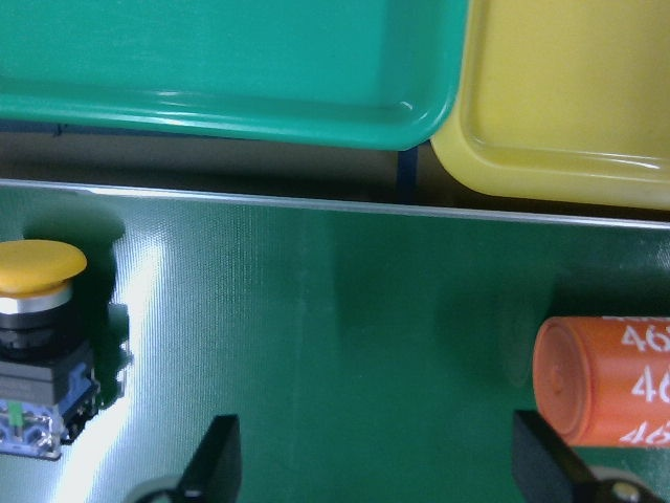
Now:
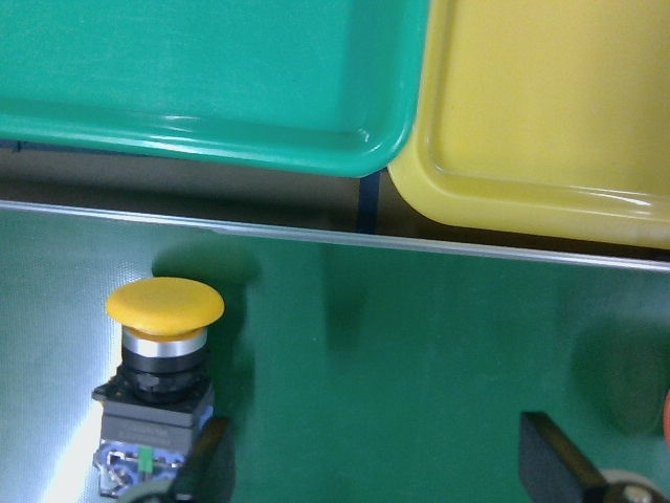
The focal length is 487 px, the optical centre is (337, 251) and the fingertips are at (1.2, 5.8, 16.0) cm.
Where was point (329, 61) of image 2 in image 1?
[369, 36]
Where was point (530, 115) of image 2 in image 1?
[566, 87]
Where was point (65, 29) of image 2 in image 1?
[104, 12]
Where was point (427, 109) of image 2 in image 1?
[467, 82]
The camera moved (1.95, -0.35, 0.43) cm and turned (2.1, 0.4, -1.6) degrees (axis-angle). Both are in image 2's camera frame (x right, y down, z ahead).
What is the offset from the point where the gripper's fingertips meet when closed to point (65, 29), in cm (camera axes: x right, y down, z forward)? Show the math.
In image 1: (104, 12)
Lens distortion: small
With the camera's turn undone = (104, 12) rotated by (-2.1, -0.4, 1.6) degrees = (110, 27)
Parallax in x = 110 - 65 = 45 px
Pixels from centre = 110 - 337 = -227 px
Depth = (focal length · move right - pixels from centre · move ahead) / parallax = (487 · 1.95 - (-227) · 0.43) / 45 = (949.65 - (-97.61)) / 45 = 1047.26 / 45 = 23.3 cm
Right of the camera = (x - centre x) · depth / focal length = (65 - 337) · 23.3 / 487 = -13.0 cm
Down from the camera = (y - centre y) · depth / focal length = (29 - 251) · 23.3 / 487 = -10.6 cm
Offset = (right, down, depth) - fingertips = (-13.0, -10.6, 23.3) - (1.2, 5.8, 16.0) = (-14.2, -16.4, 7.3) cm
Would the fingertips close on that exact spot? no
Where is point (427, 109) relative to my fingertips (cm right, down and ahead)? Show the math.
In image 1: (467, 82)
Lens distortion: small
With the camera's turn undone = (467, 82) rotated by (-2.1, -0.4, 1.6) degrees = (466, 106)
Parallax in x = 466 - 427 = 39 px
Pixels from centre = 466 - 337 = 129 px
Depth = (focal length · move right - pixels from centre · move ahead) / parallax = (487 · 1.95 - 129 · 0.43) / 39 = (949.65 - 55.47) / 39 = 894.18 / 39 = 22.9 cm
Right of the camera = (x - centre x) · depth / focal length = (427 - 337) · 22.9 / 487 = 4.2 cm
Down from the camera = (y - centre y) · depth / focal length = (109 - 251) · 22.9 / 487 = -6.7 cm
Offset = (right, down, depth) - fingertips = (4.2, -6.7, 22.9) - (1.2, 5.8, 16.0) = (3.0, -12.5, 6.9) cm
Would the fingertips close on that exact spot? no
